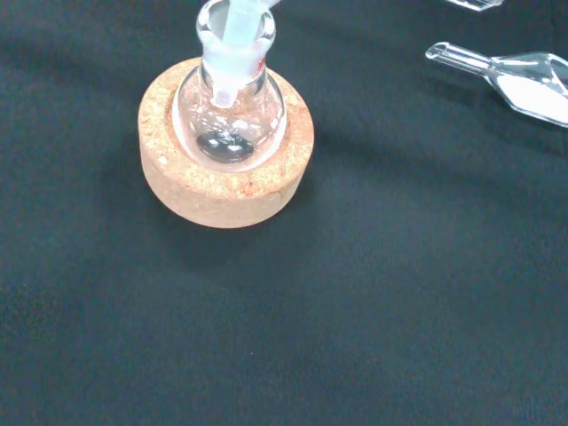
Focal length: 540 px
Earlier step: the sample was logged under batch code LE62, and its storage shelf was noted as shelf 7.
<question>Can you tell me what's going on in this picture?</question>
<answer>A small round-bottom glass flask sits in a cork ring on a dark surface, with something pale in its neck and other clear glassware lying to the right.</answer>
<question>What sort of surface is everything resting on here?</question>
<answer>A plain black surface</answer>
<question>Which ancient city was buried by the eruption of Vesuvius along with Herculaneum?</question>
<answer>Pompeii</answer>
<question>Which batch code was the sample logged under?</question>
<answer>The sample was logged under batch code LE62.</answer>
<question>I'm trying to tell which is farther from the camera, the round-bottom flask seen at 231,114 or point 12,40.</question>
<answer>Point 12,40.</answer>
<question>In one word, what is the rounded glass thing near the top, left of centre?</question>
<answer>Flask</answer>
